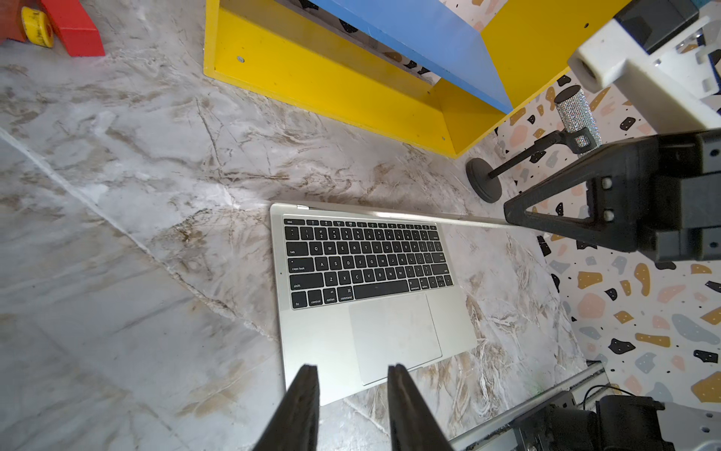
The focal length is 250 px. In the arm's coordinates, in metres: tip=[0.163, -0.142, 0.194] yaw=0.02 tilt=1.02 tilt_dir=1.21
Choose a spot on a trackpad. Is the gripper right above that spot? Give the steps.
Trackpad: pixel (394, 331)
Where the gripper would land: (252, 370)
Offset right in the image ~ 0.170 m
Offset up in the image ~ 0.042 m
Image right, in the arm's axes = (cos(yaw), sin(yaw)) = (cos(0.02), sin(0.02)) = (1.000, 0.020)
Image up, in the arm's axes = (-sin(yaw), cos(yaw)) = (-0.020, 1.000)
Move = offset right * image right + offset up * image up = 0.170 * (1.000, 0.020) + 0.042 * (-0.020, 1.000) = (0.169, 0.045) m
Target = tip + move = (0.163, -0.142) + (0.169, 0.045) = (0.332, -0.097) m
Distance to move = sqrt(0.169**2 + 0.045**2) = 0.175 m
Lined up (within 0.02 m)? 0.175 >= 0.02, so no
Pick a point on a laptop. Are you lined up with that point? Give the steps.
Laptop: pixel (371, 298)
Where the gripper would land: (252, 370)
Offset right in the image ~ 0.136 m
Offset up in the image ~ 0.078 m
Image right, in the arm's axes = (cos(yaw), sin(yaw)) = (cos(0.02), sin(0.02)) = (1.000, 0.020)
Image up, in the arm's axes = (-sin(yaw), cos(yaw)) = (-0.020, 1.000)
Move = offset right * image right + offset up * image up = 0.136 * (1.000, 0.020) + 0.078 * (-0.020, 1.000) = (0.134, 0.081) m
Target = tip + move = (0.163, -0.142) + (0.134, 0.081) = (0.297, -0.061) m
Distance to move = sqrt(0.134**2 + 0.081**2) = 0.157 m
Lined up (within 0.02 m)? 0.157 >= 0.02, so no
